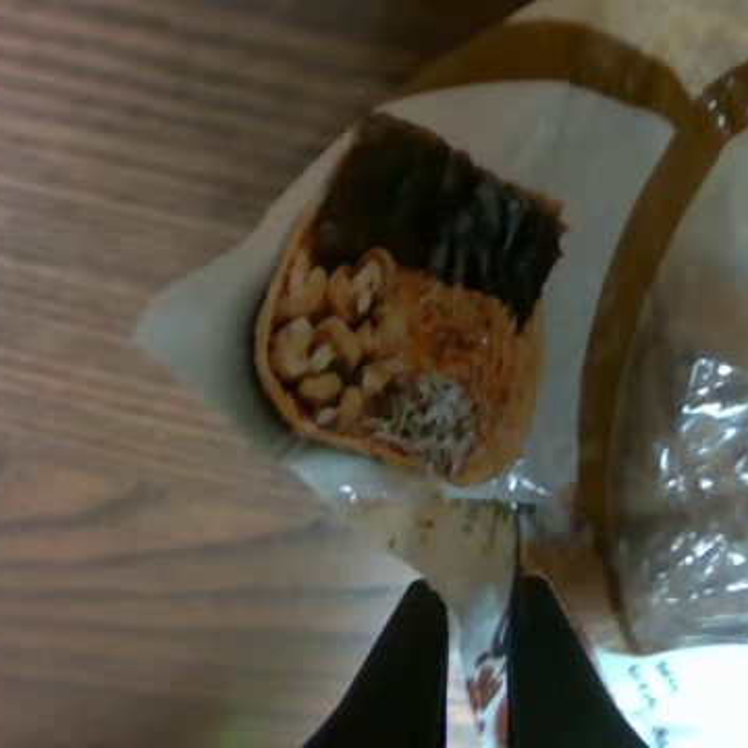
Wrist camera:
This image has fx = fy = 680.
In my own camera frame, to point at the white label I have to go down.
The side-to-side move that centers the gripper on the white label is 0.043 m to the right.
